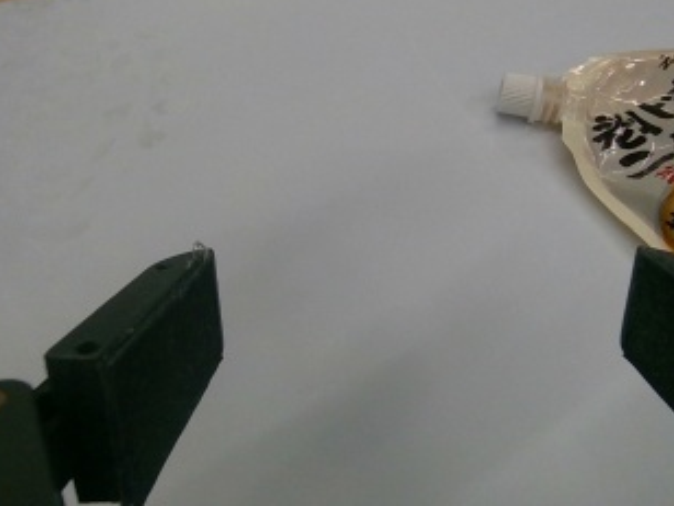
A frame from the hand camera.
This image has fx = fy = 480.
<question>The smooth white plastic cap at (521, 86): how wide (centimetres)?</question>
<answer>About 1.7 cm.</answer>
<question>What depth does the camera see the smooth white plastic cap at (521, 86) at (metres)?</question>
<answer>Estimated at 0.202 m.</answer>
